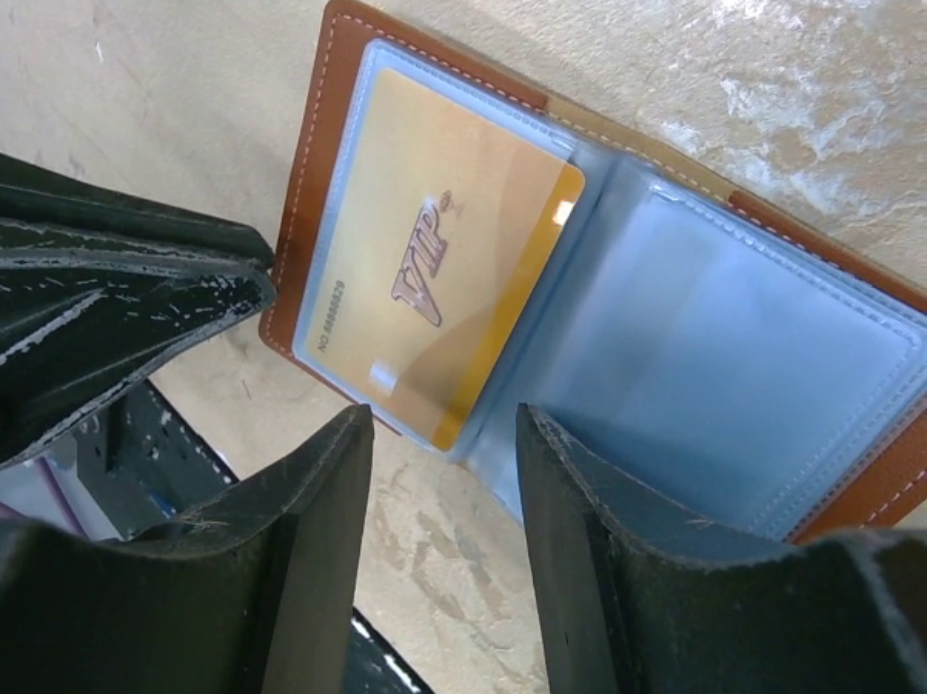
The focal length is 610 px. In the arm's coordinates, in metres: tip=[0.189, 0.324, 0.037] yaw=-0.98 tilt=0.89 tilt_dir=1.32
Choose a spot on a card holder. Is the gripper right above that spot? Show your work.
Card holder: pixel (722, 351)
Going straight down, the gripper lands at: (466, 407)
Error right in the picture ~ 0.060 m
Error up in the picture ~ 0.025 m
Picture right, in the arm's axes = (cos(yaw), sin(yaw)) = (cos(-0.98), sin(-0.98)) = (0.557, -0.830)
Picture up, in the arm's axes = (-sin(yaw), cos(yaw)) = (0.830, 0.557)
Move = error right * picture right + error up * picture up = 0.060 * (0.557, -0.830) + 0.025 * (0.830, 0.557) = (0.054, -0.036) m
Goal = tip + move = (0.189, 0.324) + (0.054, -0.036) = (0.243, 0.288) m
Distance to move = sqrt(0.054**2 + (-0.036)**2) = 0.065 m
Lined up (within 0.02 m)? 0.065 >= 0.02, so no
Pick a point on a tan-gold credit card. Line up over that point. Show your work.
Tan-gold credit card: pixel (456, 190)
Going straight down, the gripper lands at: (466, 407)
Error right in the picture ~ 0.002 m
Error up in the picture ~ 0.054 m
Picture right, in the arm's axes = (cos(yaw), sin(yaw)) = (cos(-0.98), sin(-0.98)) = (0.557, -0.830)
Picture up, in the arm's axes = (-sin(yaw), cos(yaw)) = (0.830, 0.557)
Move = error right * picture right + error up * picture up = 0.002 * (0.557, -0.830) + 0.054 * (0.830, 0.557) = (0.046, 0.028) m
Goal = tip + move = (0.189, 0.324) + (0.046, 0.028) = (0.235, 0.352) m
Distance to move = sqrt(0.046**2 + 0.028**2) = 0.054 m
Lined up before moving (within 0.02 m)? 0.054 >= 0.02, so no
